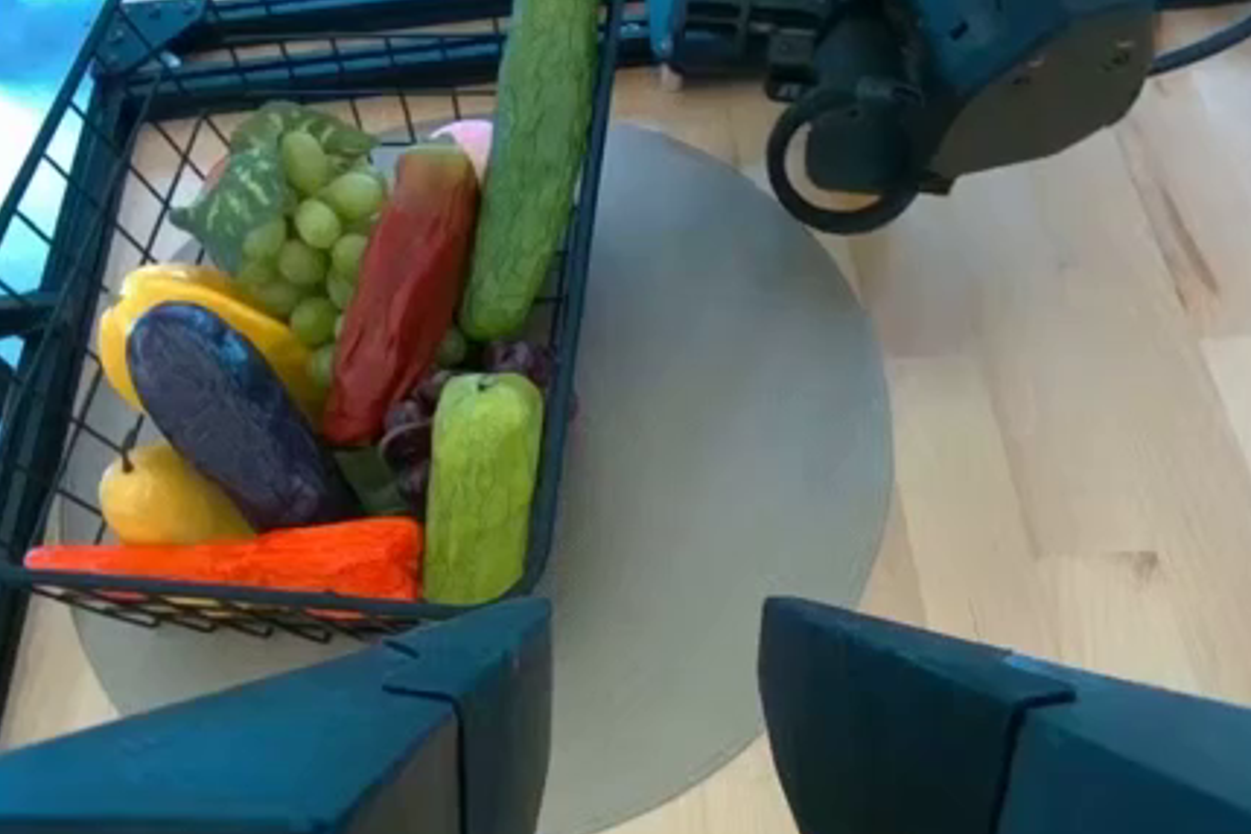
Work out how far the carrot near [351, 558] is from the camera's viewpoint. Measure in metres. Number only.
0.325
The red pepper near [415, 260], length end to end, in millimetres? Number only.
125
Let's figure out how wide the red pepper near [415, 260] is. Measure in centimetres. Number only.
3.8
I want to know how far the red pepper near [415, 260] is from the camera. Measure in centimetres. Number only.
36.1
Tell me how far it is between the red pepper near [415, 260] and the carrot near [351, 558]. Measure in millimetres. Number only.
117
